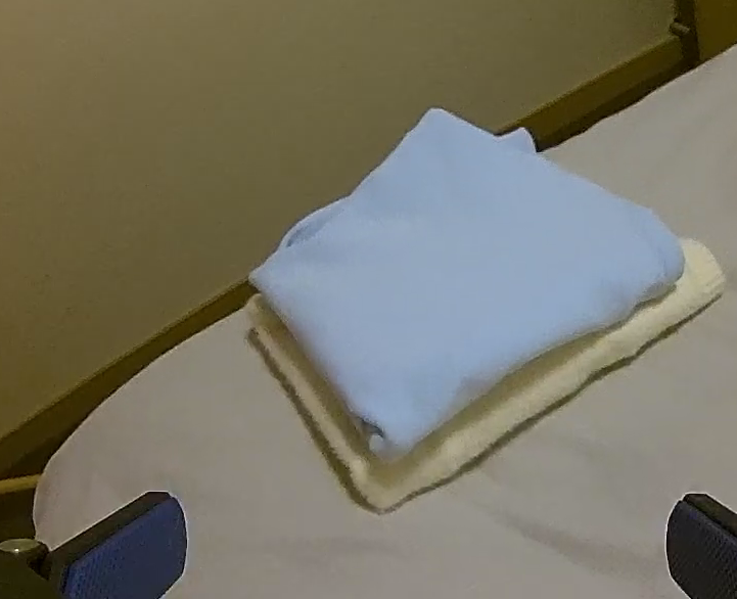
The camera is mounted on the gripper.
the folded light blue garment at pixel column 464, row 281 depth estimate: 0.528 meters
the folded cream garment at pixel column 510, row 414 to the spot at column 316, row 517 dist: 0.155 meters
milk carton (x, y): not found
